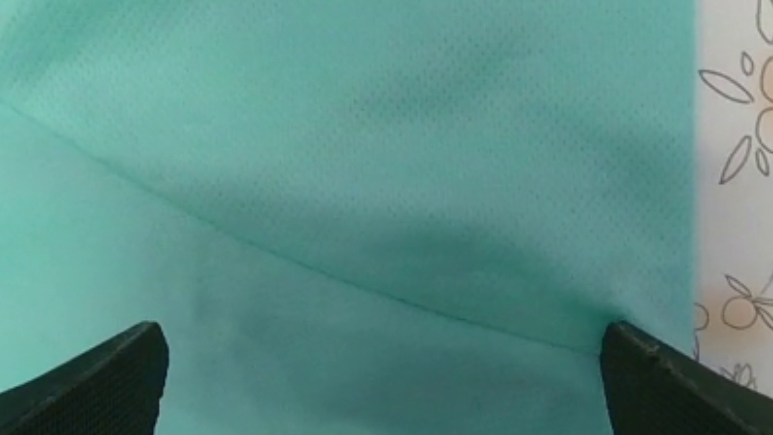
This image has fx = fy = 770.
Depth-wise, along the approach, the teal fabric at pixel (x=292, y=65) lies in front of the fingers by 4.6 cm.
The teal fabric at pixel (x=292, y=65) lies to the gripper's left.
